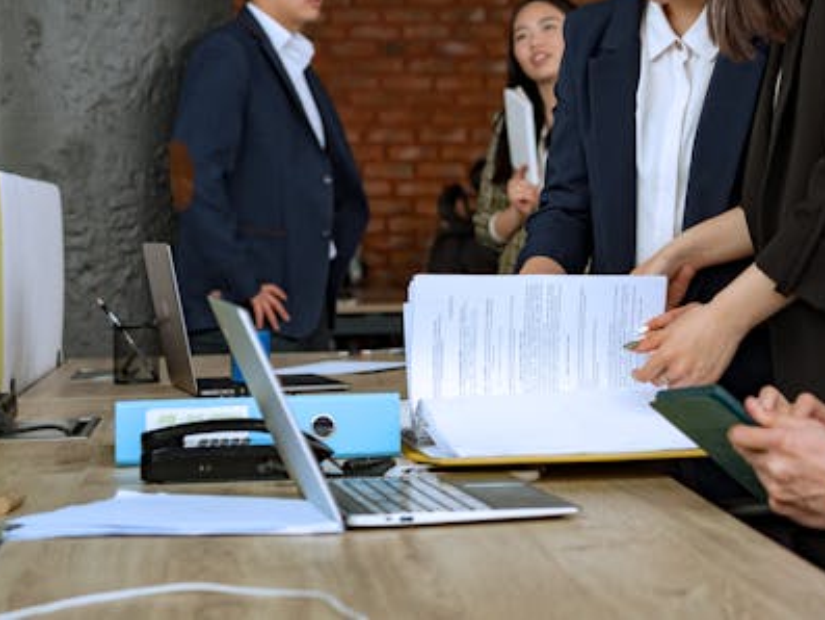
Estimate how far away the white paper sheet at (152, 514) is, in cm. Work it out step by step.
Edges: (5, 525), (340, 519)
Actual span across the line of sight ≈ 29.2 cm
Apparent span = √((340 - 5)² + (525 - 519)²) = 335 px
Focal length ≈ 1880 px
Depth = focal length · actual span / apparent span = 1880 · 29.2 / 335 = 163.9 cm
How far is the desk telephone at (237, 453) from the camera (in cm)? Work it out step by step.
Edges: (139, 456), (329, 449)
Actual span across the line of sight ≈ 19.8 cm
Apparent span = √((329 - 139)² + (456 - 449)²) = 190 px
Depth = focal length · actual span / apparent span = 1880 · 19.8 / 190 = 195.9 cm
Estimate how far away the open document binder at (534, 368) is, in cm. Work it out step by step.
Edges: (406, 443), (696, 445)
Actual span across the line of sight ≈ 32.5 cm
Apparent span = √((696 - 406)² + (445 - 443)²) = 290 px
Depth = focal length · actual span / apparent span = 1880 · 32.5 / 290 = 210.7 cm
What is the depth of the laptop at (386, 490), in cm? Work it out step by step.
Edges: (209, 297), (576, 513)
Actual span across the line of sight ≈ 37.8 cm
Apparent span = √((576 - 209)² + (513 - 297)²) = 426 px
Depth = focal length · actual span / apparent span = 1880 · 37.8 / 426 = 166.8 cm
